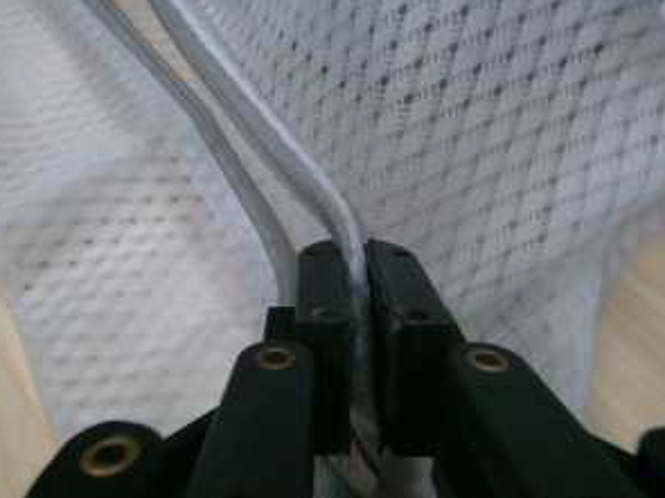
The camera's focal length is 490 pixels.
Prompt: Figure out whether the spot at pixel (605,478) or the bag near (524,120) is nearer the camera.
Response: the spot at pixel (605,478)

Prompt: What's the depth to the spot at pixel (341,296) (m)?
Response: approx. 0.082 meters

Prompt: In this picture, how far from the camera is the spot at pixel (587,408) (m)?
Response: approx. 0.112 meters

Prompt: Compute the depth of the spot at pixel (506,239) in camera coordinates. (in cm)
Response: approx. 10.2 centimeters

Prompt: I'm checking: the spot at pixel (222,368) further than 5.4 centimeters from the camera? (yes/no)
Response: yes

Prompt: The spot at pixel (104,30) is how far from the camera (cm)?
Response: approx. 16.7 centimeters

